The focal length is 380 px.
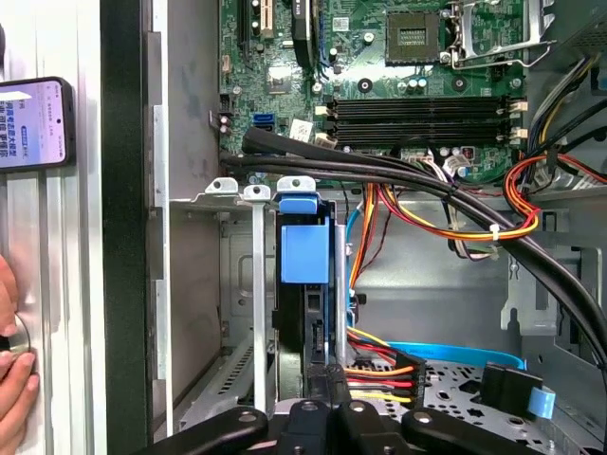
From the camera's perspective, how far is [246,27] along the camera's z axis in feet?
1.004

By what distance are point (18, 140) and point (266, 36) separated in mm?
240

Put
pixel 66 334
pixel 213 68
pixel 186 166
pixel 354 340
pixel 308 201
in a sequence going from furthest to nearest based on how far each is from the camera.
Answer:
pixel 66 334 → pixel 213 68 → pixel 186 166 → pixel 354 340 → pixel 308 201

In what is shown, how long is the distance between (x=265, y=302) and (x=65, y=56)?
322 mm

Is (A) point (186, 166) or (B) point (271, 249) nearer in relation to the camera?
(A) point (186, 166)

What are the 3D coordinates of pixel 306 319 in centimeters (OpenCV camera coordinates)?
(0.1, 4.1, 17.4)

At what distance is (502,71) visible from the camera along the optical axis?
287mm

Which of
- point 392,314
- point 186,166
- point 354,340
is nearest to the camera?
point 354,340

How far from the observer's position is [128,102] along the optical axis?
0.157m

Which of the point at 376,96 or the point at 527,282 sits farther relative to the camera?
the point at 376,96

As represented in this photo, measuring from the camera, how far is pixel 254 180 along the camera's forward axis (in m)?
0.304

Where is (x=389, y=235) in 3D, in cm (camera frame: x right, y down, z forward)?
(7.4, 0.3, 32.2)

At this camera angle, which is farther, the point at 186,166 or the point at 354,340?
the point at 186,166

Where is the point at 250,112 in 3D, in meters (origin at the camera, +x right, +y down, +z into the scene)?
(-0.044, -0.099, 0.310)

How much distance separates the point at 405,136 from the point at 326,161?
93 millimetres

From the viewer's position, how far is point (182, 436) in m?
0.095

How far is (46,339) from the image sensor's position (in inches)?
13.71

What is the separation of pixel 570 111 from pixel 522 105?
0.180ft

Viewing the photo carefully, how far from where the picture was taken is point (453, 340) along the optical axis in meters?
0.319

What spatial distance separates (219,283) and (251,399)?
130 millimetres

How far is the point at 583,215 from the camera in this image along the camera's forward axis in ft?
0.746

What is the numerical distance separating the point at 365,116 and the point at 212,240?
0.521 feet

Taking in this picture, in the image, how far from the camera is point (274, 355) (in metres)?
0.175
